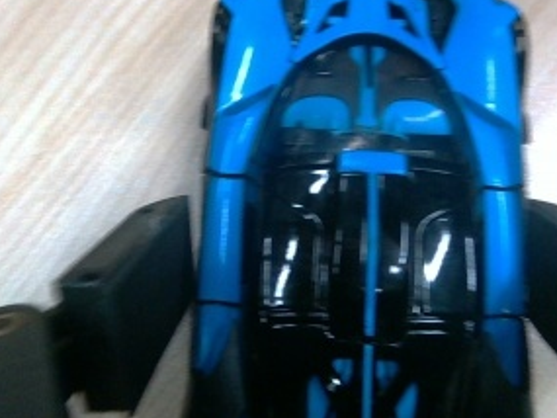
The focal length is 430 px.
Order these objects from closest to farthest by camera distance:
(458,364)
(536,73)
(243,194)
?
(458,364), (243,194), (536,73)

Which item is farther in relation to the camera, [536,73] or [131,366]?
[536,73]

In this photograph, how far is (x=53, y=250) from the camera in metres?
0.11

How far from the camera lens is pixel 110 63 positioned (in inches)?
4.69

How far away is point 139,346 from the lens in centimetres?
7.0

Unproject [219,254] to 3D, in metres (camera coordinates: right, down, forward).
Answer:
(-0.011, 0.008, 0.079)

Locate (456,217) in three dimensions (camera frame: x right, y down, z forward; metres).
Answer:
(0.033, 0.002, 0.076)

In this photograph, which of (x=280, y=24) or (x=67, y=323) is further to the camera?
(x=280, y=24)

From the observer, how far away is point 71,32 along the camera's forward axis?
122 mm

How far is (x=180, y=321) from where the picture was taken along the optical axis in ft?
0.31

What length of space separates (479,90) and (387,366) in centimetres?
5.8

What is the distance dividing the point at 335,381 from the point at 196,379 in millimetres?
22

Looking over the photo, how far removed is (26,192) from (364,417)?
0.326 feet

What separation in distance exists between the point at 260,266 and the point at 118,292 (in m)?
0.02

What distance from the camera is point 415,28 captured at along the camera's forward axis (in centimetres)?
9.0

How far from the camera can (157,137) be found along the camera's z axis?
0.374 feet

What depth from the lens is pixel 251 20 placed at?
91mm
